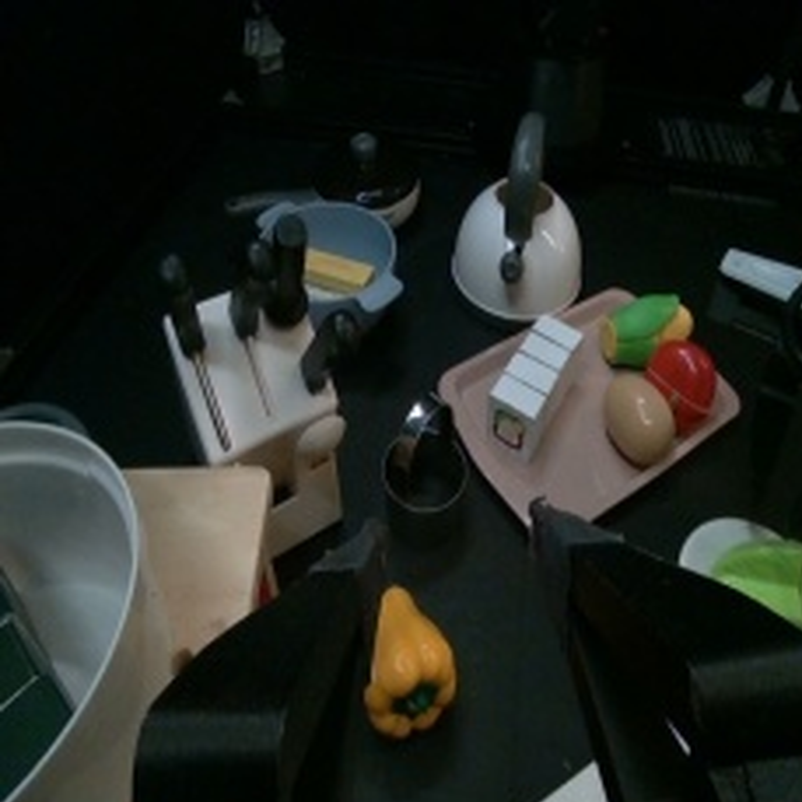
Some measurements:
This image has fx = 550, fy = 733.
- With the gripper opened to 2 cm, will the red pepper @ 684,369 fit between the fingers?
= Nope.
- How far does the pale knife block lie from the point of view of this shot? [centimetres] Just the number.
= 27.8
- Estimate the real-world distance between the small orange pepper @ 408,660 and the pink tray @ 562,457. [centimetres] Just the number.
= 19.1
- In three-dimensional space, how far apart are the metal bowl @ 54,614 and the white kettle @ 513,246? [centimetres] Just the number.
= 37.3
